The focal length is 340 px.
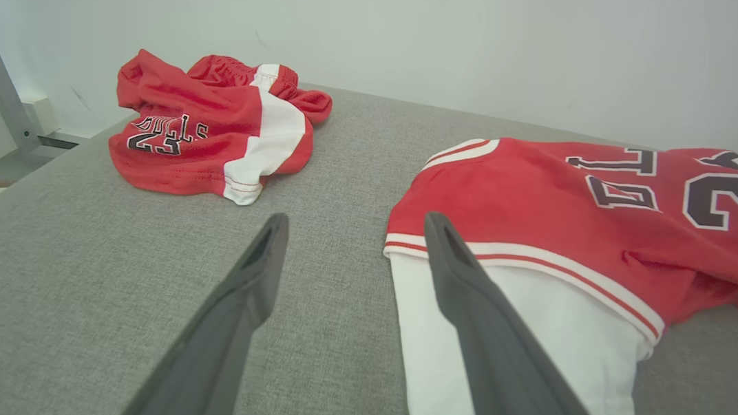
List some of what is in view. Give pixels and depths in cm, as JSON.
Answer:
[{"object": "garment", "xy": [565, 206], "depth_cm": 22.9}]

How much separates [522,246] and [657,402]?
0.357ft

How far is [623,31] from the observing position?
54.5 cm

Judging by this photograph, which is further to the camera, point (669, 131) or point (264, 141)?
point (669, 131)

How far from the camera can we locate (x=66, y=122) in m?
0.758

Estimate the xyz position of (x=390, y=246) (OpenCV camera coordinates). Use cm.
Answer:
(1.4, 2.6, 22.2)

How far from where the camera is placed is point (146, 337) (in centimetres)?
17.1

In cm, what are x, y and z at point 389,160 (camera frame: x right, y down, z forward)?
(2.0, -4.3, 31.3)

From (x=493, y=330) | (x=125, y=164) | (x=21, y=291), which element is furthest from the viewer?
(x=125, y=164)

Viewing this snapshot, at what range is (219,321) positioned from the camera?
6.9 cm

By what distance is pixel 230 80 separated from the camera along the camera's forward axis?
331mm

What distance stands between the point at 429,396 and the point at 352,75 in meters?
0.586

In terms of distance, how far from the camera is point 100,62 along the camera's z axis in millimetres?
669

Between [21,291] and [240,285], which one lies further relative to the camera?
[21,291]

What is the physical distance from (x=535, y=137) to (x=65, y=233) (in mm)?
468

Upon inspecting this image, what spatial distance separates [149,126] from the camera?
0.262 m

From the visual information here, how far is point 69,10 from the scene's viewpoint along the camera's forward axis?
0.616 metres

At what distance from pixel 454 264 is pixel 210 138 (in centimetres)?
23.4
